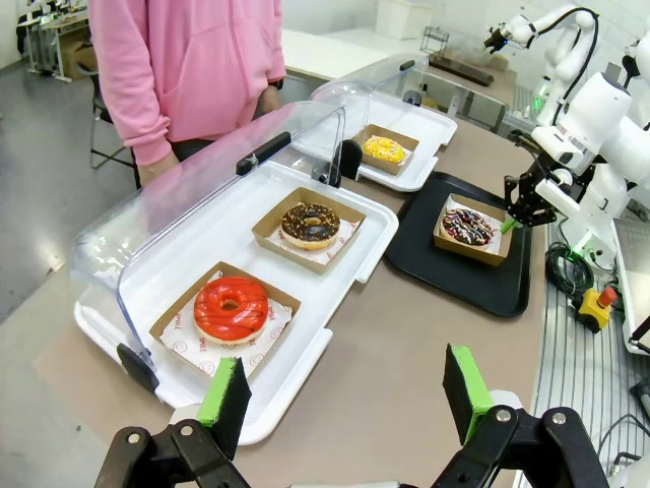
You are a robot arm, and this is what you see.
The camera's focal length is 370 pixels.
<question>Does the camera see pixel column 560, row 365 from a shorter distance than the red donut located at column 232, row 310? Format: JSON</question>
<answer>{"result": false}</answer>
